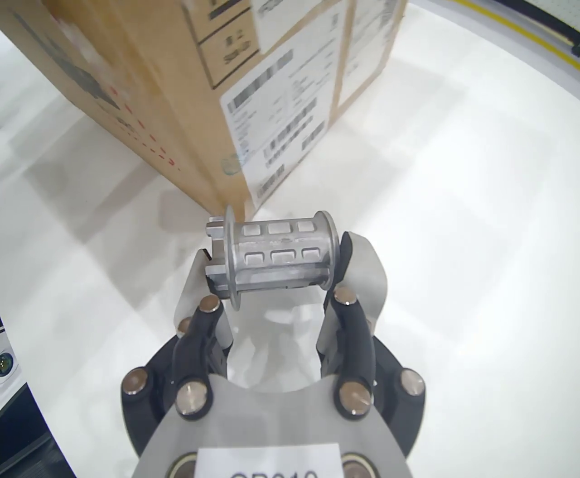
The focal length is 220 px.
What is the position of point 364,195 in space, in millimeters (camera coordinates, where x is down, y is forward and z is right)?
(-36, 184, 69)

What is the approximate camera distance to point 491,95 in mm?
207

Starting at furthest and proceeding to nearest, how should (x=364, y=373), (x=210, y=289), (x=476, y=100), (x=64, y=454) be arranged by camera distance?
1. (x=476, y=100)
2. (x=64, y=454)
3. (x=210, y=289)
4. (x=364, y=373)

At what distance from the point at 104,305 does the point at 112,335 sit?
0.081 ft

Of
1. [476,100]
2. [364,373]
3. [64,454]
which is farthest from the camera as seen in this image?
[476,100]

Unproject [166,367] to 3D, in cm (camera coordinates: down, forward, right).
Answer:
(4.4, 7.4, -4.0)

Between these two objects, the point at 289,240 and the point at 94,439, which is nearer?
the point at 289,240

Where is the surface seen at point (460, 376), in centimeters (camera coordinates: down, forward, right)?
(9.3, 14.0, 12.0)

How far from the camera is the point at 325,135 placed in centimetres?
20.3

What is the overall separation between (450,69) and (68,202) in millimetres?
425

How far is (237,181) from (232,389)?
0.352 feet

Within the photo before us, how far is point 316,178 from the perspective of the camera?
0.626 ft

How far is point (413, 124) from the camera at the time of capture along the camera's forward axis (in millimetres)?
202

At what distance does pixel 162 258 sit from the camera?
179 mm

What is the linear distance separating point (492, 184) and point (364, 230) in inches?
4.97

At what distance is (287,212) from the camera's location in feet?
0.602

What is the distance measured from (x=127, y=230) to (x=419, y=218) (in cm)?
24.8

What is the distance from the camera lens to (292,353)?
0.153 m

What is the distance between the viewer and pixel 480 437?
128mm

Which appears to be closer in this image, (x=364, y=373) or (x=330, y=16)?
(x=364, y=373)

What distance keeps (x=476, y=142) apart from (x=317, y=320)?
0.221 metres

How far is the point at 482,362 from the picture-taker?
0.141m
